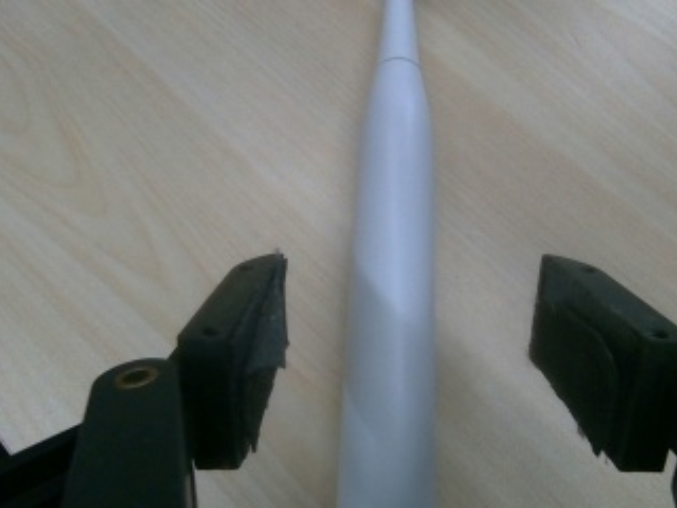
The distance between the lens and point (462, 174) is 6.2 in.
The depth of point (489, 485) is 5.1 in.
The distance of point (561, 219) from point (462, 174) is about 1.5 in.
